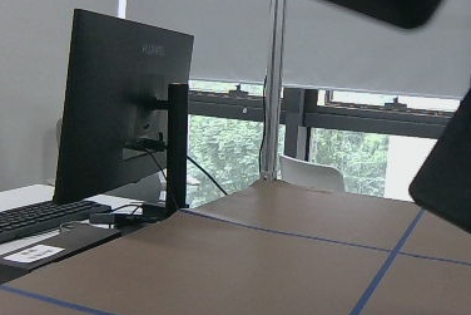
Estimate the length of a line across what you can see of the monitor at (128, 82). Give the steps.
Physical span ~ 31.2 cm
Edge pixels: (120, 186), (133, 22)
Apparent span = sqrt((133 - 120)**2 + (186 - 22)**2) = 165 px
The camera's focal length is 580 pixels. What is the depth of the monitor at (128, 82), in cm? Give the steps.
Distance from the camera = focal length * physical span / apparent span = 580 * 31.2 / 165 = 109.7 cm
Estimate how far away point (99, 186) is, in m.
1.04
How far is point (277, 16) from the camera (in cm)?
140.1
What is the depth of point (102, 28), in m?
0.98
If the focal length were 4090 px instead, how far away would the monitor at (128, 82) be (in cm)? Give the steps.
Distance from the camera = focal length * physical span / apparent span = 4090 * 31.2 / 165 = 773.4 cm
